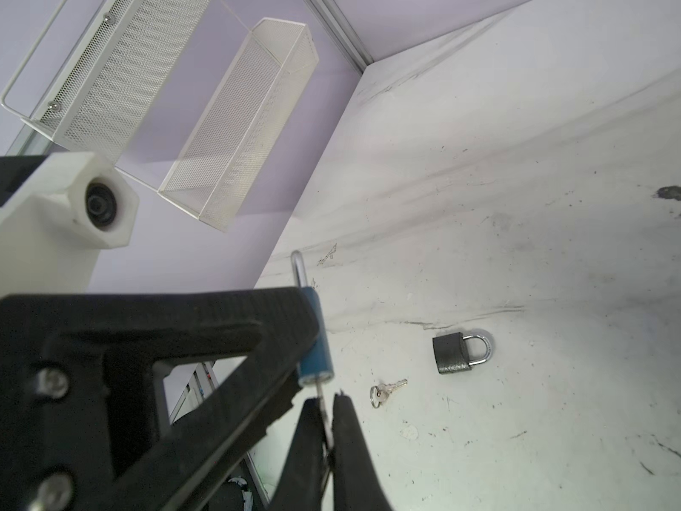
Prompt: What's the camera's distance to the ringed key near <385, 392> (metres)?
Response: 0.316 m

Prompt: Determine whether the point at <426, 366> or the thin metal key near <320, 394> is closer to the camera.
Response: the thin metal key near <320, 394>

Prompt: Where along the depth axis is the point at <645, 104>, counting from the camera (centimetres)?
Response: 26.4 cm

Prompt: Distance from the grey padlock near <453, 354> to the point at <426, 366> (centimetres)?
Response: 3.5 cm

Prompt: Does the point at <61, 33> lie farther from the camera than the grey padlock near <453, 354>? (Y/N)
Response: Y

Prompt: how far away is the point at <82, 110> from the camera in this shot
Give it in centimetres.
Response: 30.0 cm

